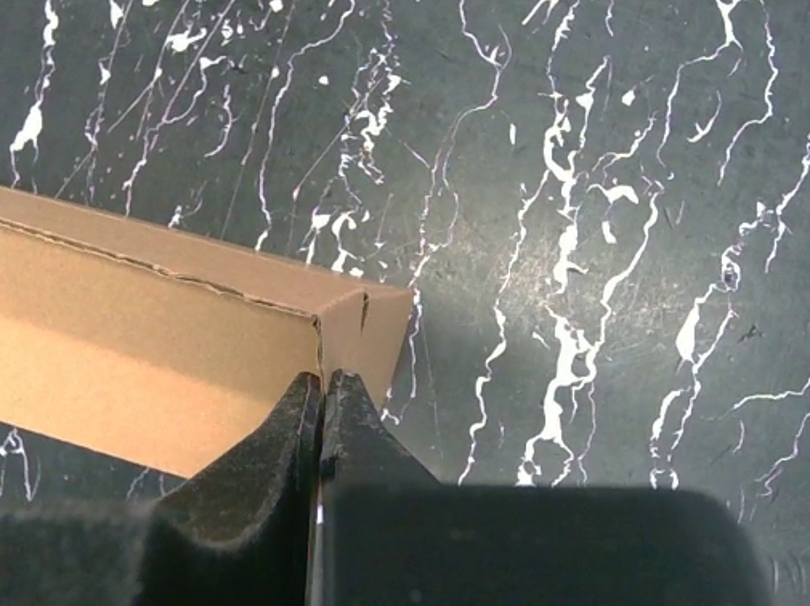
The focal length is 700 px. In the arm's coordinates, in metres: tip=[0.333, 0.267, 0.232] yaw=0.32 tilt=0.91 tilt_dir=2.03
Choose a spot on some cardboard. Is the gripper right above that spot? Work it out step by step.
Cardboard: at (97, 327)
Going straight down, the gripper lands at: (412, 351)
Offset right in the picture ≈ -0.067 m
Offset up in the picture ≈ 0.014 m
Picture right, in the arm's axes = (cos(yaw), sin(yaw)) = (cos(0.32), sin(0.32)) = (0.949, 0.315)
Picture up, in the arm's axes = (-sin(yaw), cos(yaw)) = (-0.315, 0.949)
Move = offset right * picture right + offset up * picture up = -0.067 * (0.949, 0.315) + 0.014 * (-0.315, 0.949) = (-0.068, -0.008) m
Target = tip + move = (0.333, 0.267) + (-0.068, -0.008) = (0.265, 0.259) m
Length of the move = sqrt((-0.068)^2 + (-0.008)^2) = 0.068 m
Lined up (within 0.02 m)? 0.068 >= 0.02, so no
